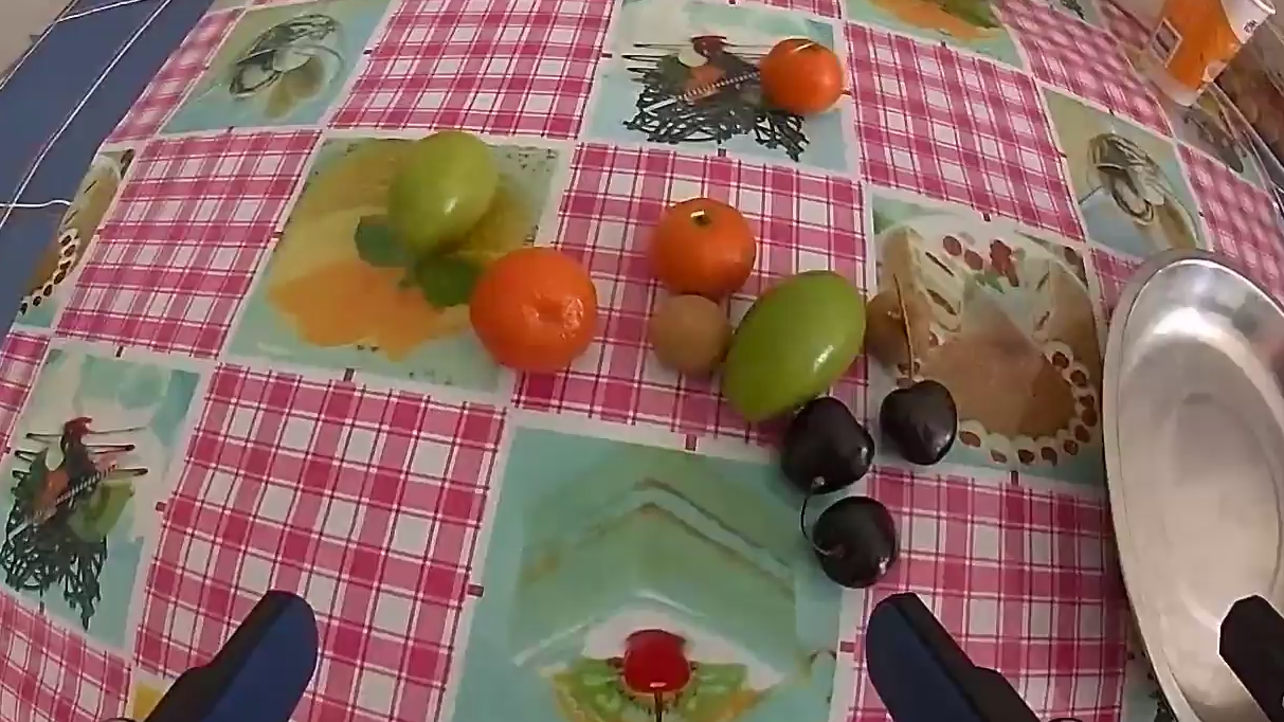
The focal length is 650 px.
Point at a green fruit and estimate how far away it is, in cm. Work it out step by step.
Pixel: (799, 337)
Endpoints: (755, 304), (830, 384)
Apparent span = √((830 - 755)² + (384 - 304)²) = 110 px
Actual span ≈ 3.4 cm
Distance from the camera = focal length × actual span / apparent span = 650 × 3.4 / 110 = 20.1 cm
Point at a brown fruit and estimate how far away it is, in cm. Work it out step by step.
Pixel: (687, 327)
Endpoints: (651, 317), (725, 348)
Apparent span = √((725 - 651)² + (348 - 317)²) = 80 px
Actual span ≈ 2.6 cm
Distance from the camera = focal length × actual span / apparent span = 650 × 2.6 / 80 = 21.1 cm
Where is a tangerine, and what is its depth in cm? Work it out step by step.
Pixel: (535, 299)
Endpoints: (468, 309), (597, 309)
Apparent span = 597 - 468 = 129 px
Actual span ≈ 4.0 cm
Distance from the camera = focal length × actual span / apparent span = 650 × 4.0 / 129 = 20.2 cm
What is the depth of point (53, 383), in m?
0.229
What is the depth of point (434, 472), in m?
0.208
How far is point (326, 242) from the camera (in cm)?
24.6
